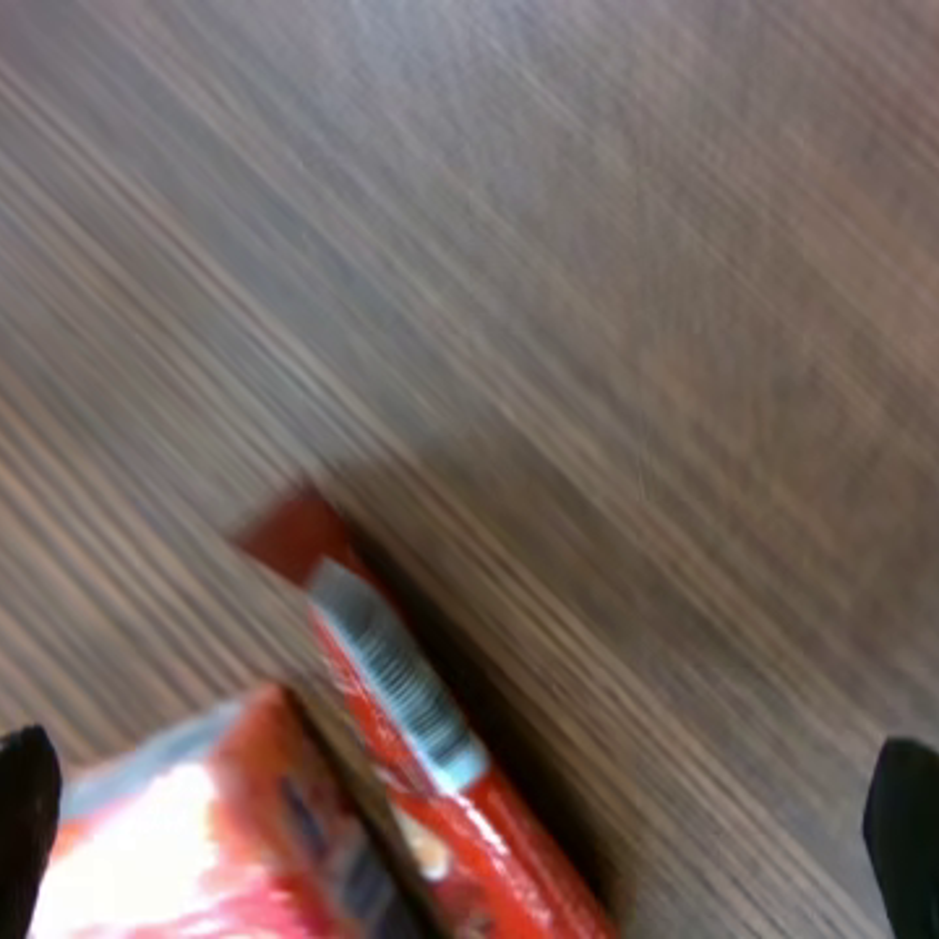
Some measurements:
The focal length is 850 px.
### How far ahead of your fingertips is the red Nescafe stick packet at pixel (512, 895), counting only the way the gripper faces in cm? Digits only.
1.6

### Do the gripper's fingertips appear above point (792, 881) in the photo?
yes

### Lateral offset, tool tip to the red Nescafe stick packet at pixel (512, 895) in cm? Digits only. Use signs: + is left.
-0.8

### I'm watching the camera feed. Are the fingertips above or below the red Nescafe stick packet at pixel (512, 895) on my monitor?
above

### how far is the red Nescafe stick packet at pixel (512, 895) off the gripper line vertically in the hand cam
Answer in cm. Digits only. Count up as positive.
-3.9

